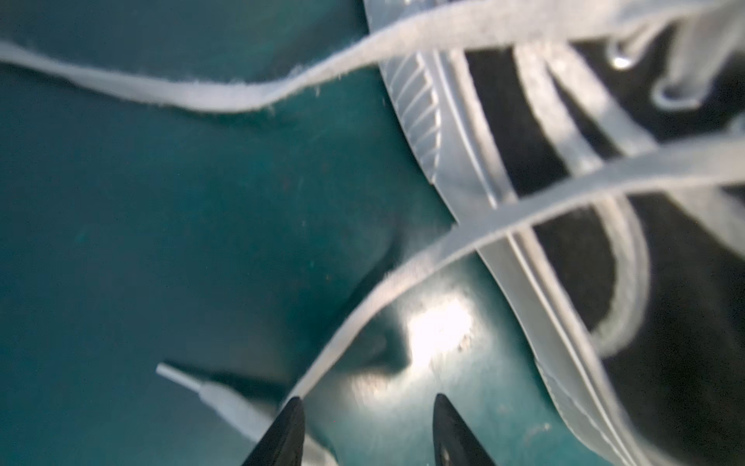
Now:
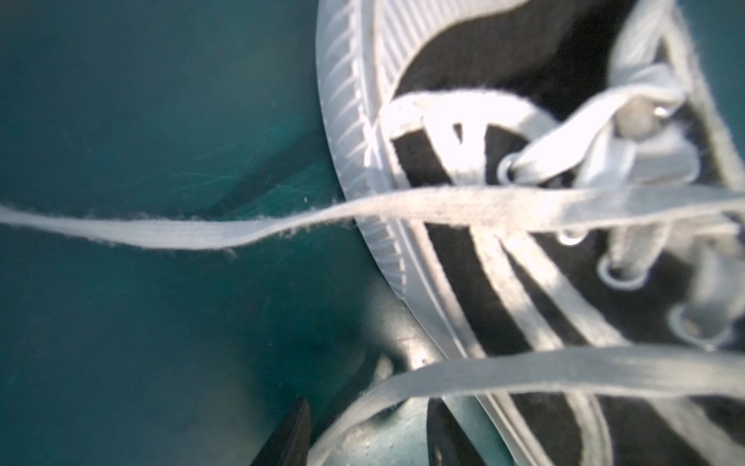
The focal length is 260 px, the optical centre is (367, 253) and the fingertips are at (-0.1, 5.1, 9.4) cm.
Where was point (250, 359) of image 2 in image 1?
[285, 235]
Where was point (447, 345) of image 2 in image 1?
[477, 206]
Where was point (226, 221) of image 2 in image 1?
[264, 82]
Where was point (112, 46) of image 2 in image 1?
out of view
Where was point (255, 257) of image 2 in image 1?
[290, 135]
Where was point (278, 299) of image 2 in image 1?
[311, 178]
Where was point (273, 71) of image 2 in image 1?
out of view
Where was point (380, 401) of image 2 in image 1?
[405, 282]
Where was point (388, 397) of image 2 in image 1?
[415, 275]
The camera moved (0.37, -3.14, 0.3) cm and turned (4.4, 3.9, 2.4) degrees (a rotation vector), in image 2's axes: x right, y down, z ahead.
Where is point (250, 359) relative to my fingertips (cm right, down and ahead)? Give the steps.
In image 1: (285, 235)
Lens distortion: small, but non-square pixels can throw off triangulation
Depth by eye: about 9.0 cm
Right of the camera: about -4.1 cm
Down from the camera: about 3.4 cm
From the fingertips = (right, down, depth) - fingertips = (-4.1, 3.4, 9.0) - (-0.1, 5.1, 9.4) = (-4.0, -1.7, -0.4) cm
Between the fingers? maybe
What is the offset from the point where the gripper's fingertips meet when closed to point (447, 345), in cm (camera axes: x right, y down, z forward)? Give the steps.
In image 1: (477, 206)
Lens distortion: small, but non-square pixels can throw off triangulation
Depth by eye: about 7.4 cm
Right of the camera: about 2.3 cm
Down from the camera: about 2.4 cm
From the fingertips = (right, down, depth) - fingertips = (2.3, 2.4, 7.4) - (-0.1, 5.1, 9.4) = (2.4, -2.7, -2.0) cm
Between the fingers? no
